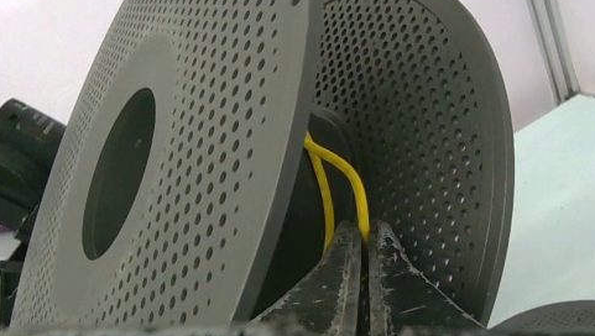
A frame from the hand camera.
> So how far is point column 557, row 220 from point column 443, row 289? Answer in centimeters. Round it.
51 centimeters.
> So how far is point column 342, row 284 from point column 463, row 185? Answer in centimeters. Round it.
5 centimeters.
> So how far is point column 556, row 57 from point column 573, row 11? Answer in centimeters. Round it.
9 centimeters.
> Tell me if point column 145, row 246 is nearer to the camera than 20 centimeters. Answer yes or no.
Yes.
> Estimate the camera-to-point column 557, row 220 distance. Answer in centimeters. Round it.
57 centimeters.
